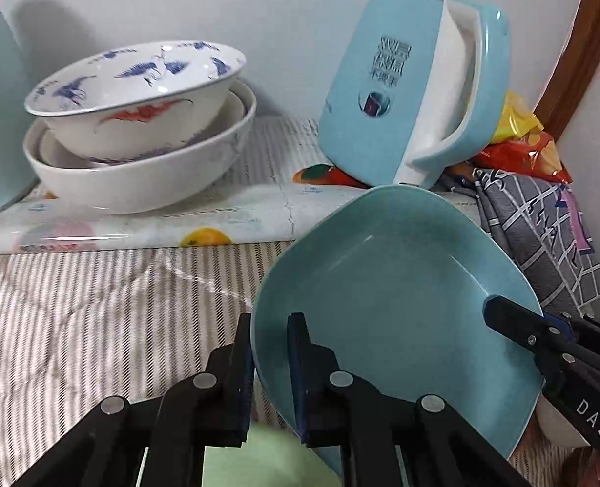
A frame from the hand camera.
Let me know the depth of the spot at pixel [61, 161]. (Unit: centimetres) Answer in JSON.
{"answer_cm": 15.5}
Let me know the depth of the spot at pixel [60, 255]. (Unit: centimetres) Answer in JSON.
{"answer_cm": 18.2}
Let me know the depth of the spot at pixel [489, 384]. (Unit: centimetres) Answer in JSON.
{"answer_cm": 12.5}
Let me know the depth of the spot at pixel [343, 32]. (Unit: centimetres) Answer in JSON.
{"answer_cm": 28.3}
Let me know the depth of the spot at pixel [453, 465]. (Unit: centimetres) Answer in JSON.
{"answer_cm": 4.6}
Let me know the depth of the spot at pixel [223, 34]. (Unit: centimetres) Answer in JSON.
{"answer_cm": 25.7}
